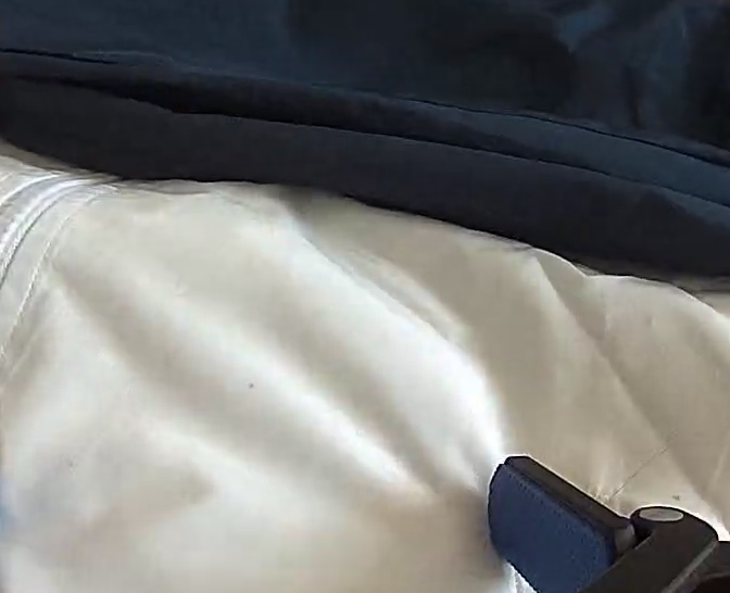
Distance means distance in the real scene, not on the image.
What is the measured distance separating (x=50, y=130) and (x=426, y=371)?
13.0 centimetres

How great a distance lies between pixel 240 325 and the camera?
0.167 metres

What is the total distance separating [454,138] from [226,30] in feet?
0.350

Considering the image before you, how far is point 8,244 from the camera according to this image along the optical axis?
17.5 centimetres

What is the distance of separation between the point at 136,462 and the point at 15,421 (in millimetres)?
28

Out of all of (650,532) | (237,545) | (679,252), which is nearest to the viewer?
(650,532)

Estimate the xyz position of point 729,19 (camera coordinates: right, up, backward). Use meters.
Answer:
(0.145, 0.104, -0.280)

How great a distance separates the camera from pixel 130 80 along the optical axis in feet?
0.690

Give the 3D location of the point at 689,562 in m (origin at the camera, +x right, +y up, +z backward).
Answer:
(0.037, -0.029, -0.082)

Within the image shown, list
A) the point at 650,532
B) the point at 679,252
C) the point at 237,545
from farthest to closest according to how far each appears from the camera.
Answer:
1. the point at 679,252
2. the point at 237,545
3. the point at 650,532

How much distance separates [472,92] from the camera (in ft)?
0.855

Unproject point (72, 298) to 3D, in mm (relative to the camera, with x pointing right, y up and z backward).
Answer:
(-64, -1, -170)

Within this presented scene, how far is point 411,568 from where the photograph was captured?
0.127 m

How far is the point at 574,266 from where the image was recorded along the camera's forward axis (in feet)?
0.608

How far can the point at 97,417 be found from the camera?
0.503 feet

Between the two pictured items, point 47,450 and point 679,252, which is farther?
point 679,252

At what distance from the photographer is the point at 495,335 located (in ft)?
0.579

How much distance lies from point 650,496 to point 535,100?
5.84 inches

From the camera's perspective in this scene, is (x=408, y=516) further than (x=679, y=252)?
No

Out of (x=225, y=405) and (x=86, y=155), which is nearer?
(x=225, y=405)

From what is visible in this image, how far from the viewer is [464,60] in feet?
0.881

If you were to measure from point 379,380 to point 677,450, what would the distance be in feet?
0.213

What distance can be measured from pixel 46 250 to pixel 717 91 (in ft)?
0.717
